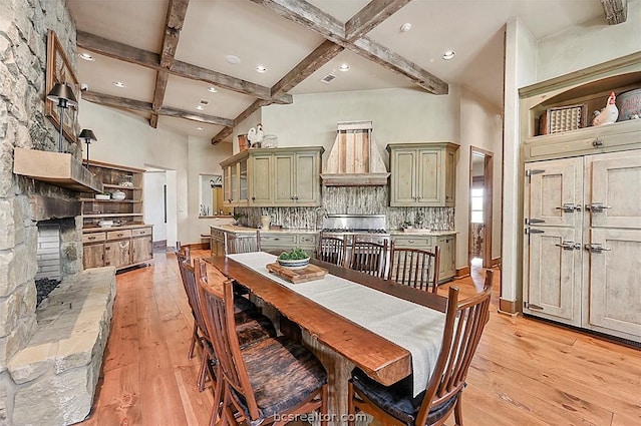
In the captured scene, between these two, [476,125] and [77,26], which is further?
[476,125]

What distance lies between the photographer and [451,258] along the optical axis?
4.57m

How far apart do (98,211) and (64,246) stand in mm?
2706

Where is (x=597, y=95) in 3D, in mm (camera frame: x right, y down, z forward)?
(2951, -1252, 2970)

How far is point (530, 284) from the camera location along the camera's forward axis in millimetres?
3023

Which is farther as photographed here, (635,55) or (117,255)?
(117,255)

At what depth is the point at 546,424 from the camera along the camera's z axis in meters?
1.60

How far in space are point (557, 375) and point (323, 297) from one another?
1932 millimetres

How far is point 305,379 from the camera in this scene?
4.21 ft

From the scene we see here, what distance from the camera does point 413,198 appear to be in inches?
179

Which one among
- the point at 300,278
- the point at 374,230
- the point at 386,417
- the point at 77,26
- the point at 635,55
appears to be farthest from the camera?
the point at 374,230

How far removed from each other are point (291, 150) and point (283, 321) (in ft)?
11.5

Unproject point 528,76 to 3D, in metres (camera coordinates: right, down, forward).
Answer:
(2.47, -1.62, 3.31)

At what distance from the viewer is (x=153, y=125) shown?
6490mm

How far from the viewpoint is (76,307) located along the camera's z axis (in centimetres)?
228

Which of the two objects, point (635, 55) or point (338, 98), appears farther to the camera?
point (338, 98)

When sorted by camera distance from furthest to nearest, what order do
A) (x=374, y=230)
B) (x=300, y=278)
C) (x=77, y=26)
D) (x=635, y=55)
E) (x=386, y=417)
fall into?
(x=374, y=230) → (x=77, y=26) → (x=635, y=55) → (x=300, y=278) → (x=386, y=417)

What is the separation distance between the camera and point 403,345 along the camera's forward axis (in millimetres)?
1066

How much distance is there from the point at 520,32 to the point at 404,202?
2.52 meters

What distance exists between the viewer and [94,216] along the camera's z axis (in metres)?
4.93

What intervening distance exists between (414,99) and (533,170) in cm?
251

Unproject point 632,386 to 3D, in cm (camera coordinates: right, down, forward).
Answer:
(215, 120, 193)

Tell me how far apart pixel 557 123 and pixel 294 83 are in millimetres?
3420
